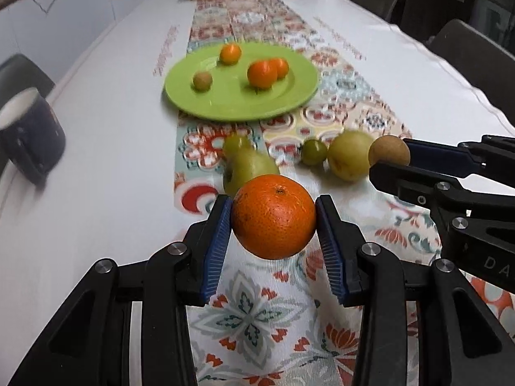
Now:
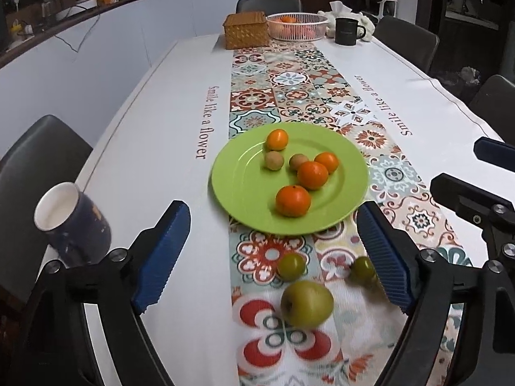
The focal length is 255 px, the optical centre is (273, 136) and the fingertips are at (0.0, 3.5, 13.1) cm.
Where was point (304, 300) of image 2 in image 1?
[244, 160]
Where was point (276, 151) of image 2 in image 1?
[229, 64]
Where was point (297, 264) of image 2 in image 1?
[242, 143]
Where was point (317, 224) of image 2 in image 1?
[264, 110]
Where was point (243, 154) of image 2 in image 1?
[196, 65]
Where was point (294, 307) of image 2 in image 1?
[234, 173]
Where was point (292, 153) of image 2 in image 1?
[244, 64]
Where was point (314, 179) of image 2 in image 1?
[263, 75]
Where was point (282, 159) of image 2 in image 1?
[234, 69]
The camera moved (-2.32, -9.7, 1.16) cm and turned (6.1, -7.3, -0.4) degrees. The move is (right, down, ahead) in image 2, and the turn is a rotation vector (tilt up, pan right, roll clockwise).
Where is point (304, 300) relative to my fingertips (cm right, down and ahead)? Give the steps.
In image 1: (244, 160)
Lens distortion: too large to triangulate
Depth ≈ 18.0 cm
Right of the camera ≈ 2.6 cm
Down from the camera ≈ 13.7 cm
Offset = (right, down, depth) − fingertips = (2.6, 13.7, 18.0) − (0.0, 3.5, 13.1) = (2.6, 10.2, 4.9) cm
Between the fingers? no
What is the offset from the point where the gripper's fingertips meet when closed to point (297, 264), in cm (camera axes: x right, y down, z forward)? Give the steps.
In image 1: (242, 143)
Lens distortion: too large to triangulate
Depth ≈ 23.2 cm
Right of the camera ≈ 2.4 cm
Down from the camera ≈ 12.8 cm
Offset = (right, down, depth) − fingertips = (2.4, 12.8, 23.2) − (0.0, 3.5, 13.1) = (2.4, 9.3, 10.1) cm
Between the fingers? no
